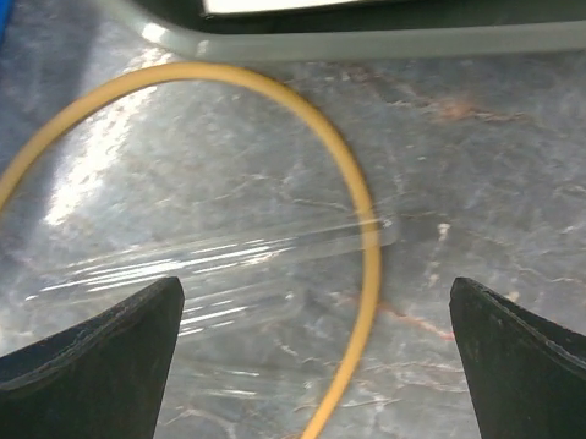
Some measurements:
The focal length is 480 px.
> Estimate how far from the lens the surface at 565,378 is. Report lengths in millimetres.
77 millimetres
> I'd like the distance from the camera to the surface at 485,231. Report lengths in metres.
0.223 metres
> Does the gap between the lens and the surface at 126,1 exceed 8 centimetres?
yes
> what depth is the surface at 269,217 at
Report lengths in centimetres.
23.2 centimetres
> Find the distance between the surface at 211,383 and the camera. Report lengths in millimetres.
251 millimetres
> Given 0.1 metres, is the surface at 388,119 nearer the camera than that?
no
